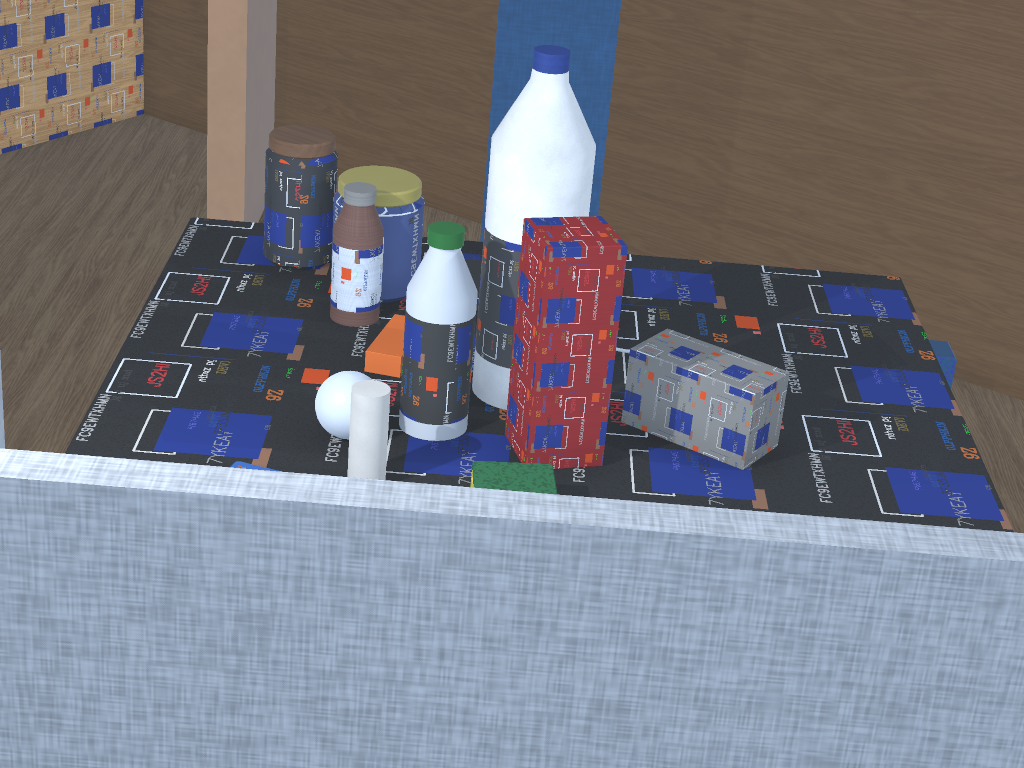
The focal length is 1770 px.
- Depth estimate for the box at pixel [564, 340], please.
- 141 centimetres
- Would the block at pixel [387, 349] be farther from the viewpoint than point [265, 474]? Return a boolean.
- True
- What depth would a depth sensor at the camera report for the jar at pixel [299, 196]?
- 175 centimetres
